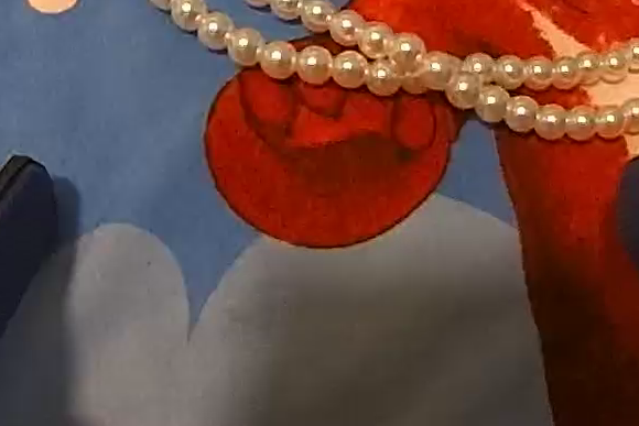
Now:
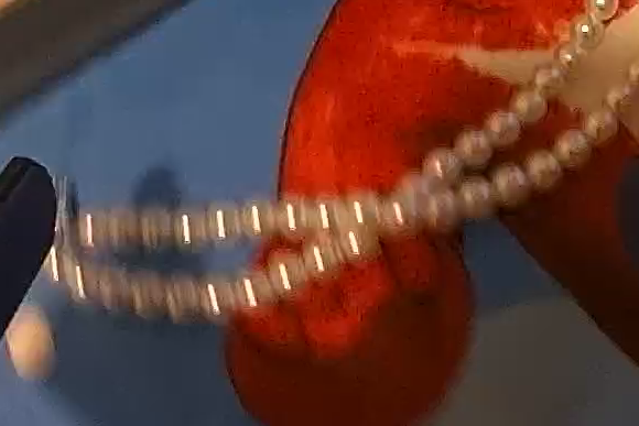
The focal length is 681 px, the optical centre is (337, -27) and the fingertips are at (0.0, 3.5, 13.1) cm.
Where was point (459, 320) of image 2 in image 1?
[419, 190]
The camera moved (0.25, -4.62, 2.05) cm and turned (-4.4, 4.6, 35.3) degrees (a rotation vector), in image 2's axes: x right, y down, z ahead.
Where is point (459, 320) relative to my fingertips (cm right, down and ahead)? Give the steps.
Same point in image 1: (419, 190)
Lens distortion: too large to triangulate
Depth by eye ~ 11.3 cm
Right of the camera ~ 2.3 cm
Down from the camera ~ 6.4 cm
From the fingertips = (right, down, depth) - fingertips = (2.3, 6.4, 11.3) - (0.0, 3.5, 13.1) = (2.3, 2.9, -1.8) cm
If I closed now, would that point be between the fingertips? no
